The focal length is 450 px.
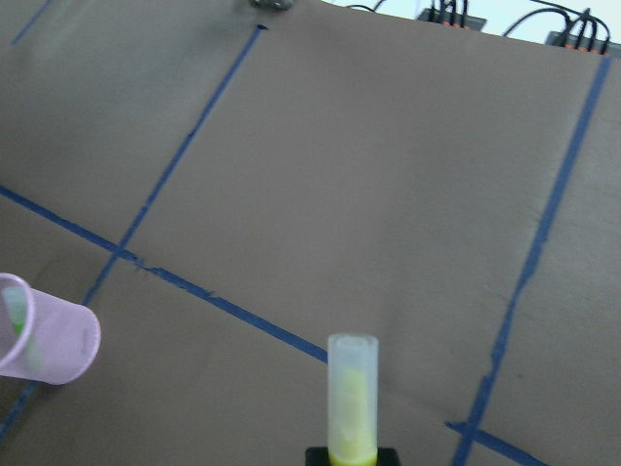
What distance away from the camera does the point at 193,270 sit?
47.6cm

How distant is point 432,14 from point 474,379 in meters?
0.474

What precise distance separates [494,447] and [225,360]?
24.3 cm

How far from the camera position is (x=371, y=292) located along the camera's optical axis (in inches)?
16.72

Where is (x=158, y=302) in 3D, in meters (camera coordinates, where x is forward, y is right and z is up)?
(0.470, -0.158, -0.072)

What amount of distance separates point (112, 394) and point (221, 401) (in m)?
0.114

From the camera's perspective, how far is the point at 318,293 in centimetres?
43.6

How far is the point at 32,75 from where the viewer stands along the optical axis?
66.6 cm

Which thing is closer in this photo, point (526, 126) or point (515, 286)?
point (515, 286)

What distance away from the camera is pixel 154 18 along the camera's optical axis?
25.81 inches

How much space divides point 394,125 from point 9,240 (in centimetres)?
48.0

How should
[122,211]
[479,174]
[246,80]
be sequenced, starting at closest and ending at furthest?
[479,174]
[122,211]
[246,80]

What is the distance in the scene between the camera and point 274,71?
562mm

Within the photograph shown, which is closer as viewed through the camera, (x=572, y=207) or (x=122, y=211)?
(x=572, y=207)

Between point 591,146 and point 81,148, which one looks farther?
point 81,148

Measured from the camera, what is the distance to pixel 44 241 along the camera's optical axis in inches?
21.11

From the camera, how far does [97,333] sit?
467mm

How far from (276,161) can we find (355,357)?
39.0 cm

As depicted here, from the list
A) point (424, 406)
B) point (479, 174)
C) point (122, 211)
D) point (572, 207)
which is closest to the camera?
point (424, 406)

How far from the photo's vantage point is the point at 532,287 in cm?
39.4

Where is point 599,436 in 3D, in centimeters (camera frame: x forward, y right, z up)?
(34.1, 21.9, -15.4)

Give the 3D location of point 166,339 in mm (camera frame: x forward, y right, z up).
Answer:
(451, -144, -106)

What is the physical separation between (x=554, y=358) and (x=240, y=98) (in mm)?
436
